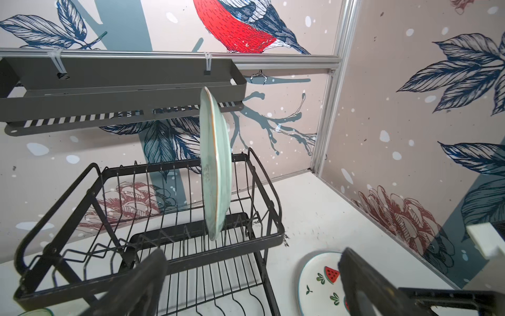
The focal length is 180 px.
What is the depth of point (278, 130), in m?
0.675
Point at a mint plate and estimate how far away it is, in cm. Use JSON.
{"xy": [216, 175], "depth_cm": 17.4}
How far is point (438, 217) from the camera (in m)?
0.453
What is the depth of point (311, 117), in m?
0.708
